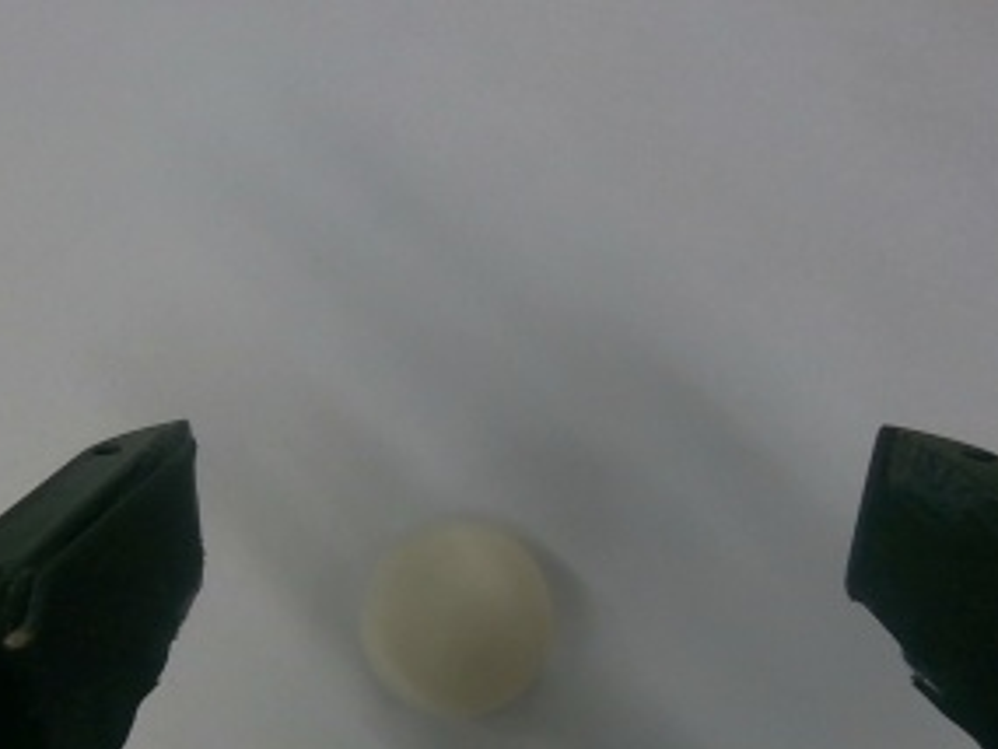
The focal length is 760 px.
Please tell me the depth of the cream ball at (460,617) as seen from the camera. The depth is 18.1 cm.
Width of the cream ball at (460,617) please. About 4.6 cm.
